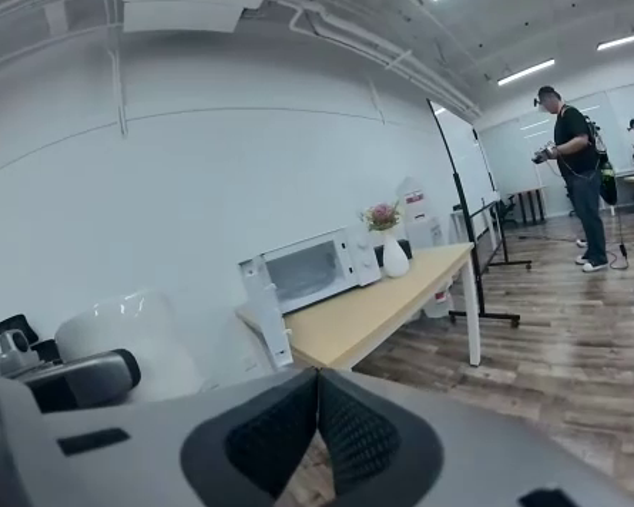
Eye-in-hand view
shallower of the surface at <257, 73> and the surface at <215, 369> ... surface at <215, 369>
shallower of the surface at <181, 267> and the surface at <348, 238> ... surface at <348, 238>
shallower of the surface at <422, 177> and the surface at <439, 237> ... surface at <439, 237>
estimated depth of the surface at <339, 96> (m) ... 2.08
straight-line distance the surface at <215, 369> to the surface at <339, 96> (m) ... 2.78
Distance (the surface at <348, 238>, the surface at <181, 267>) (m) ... 1.01
